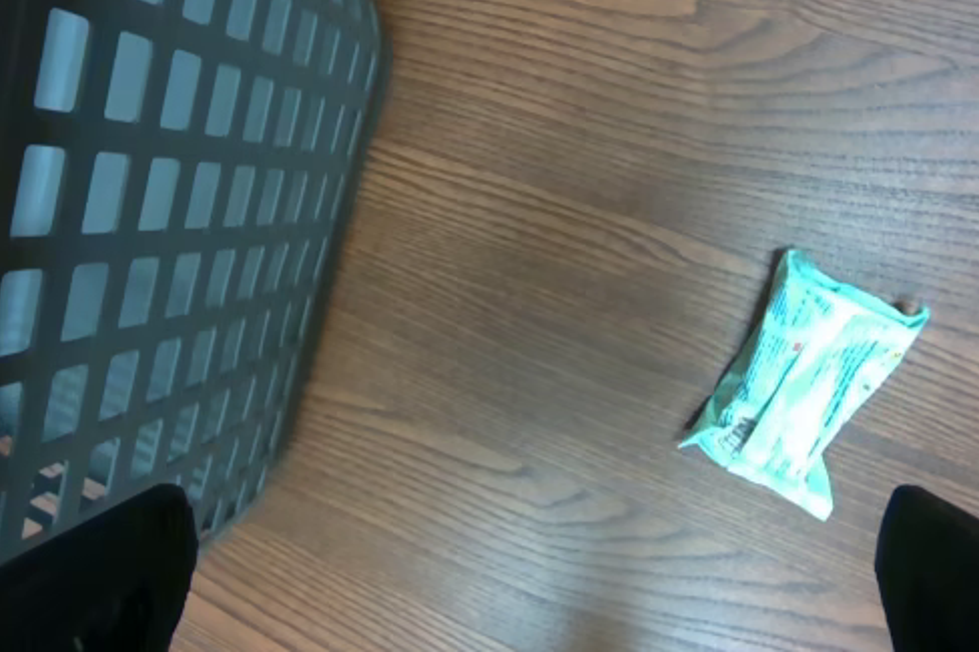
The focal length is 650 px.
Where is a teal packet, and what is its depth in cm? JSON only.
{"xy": [827, 348], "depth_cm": 34.1}
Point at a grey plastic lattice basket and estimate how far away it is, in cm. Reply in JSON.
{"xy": [163, 69], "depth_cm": 20.5}
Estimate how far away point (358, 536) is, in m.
0.438
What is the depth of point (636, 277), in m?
0.375
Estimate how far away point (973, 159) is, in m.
0.328
